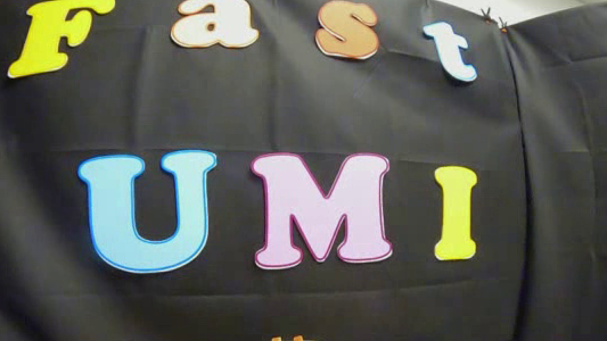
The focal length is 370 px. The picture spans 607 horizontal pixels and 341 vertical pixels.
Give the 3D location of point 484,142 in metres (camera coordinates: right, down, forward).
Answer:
(0.539, -0.118, 0.999)

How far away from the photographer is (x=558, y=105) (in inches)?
38.17

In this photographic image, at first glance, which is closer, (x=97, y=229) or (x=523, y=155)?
(x=97, y=229)

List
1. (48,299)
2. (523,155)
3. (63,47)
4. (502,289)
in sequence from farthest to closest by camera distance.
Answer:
(523,155) → (502,289) → (63,47) → (48,299)

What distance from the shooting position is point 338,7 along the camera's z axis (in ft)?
3.370

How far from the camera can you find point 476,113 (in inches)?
40.05

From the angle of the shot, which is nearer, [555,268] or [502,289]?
[555,268]

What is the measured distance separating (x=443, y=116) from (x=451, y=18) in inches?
18.29

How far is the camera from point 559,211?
0.862m

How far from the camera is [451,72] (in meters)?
1.023

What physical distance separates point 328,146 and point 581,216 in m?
0.797

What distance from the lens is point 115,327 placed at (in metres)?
0.660

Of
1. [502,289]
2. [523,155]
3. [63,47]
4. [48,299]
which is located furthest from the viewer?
[523,155]

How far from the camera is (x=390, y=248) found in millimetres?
876

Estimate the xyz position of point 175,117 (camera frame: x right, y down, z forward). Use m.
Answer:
(-0.305, -0.156, 0.845)

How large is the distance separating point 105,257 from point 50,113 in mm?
454

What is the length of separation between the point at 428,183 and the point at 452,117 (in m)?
0.248

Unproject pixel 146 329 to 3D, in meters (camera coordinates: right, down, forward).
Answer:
(-0.353, 0.390, 0.682)

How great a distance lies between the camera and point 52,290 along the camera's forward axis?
2.101ft

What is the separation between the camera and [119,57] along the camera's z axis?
0.843m

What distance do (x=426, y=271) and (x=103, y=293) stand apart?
31.57 inches

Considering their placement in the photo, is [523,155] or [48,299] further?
[523,155]

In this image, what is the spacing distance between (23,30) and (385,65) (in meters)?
1.097
